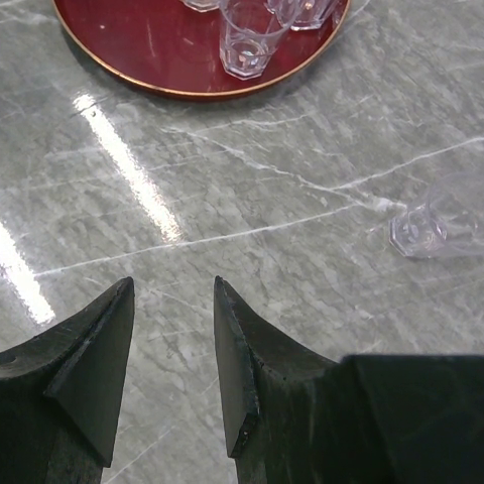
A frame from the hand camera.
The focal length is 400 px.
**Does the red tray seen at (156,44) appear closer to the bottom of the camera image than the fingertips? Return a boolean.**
false

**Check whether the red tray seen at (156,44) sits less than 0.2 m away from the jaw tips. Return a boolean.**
false

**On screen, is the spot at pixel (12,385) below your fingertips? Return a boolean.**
true

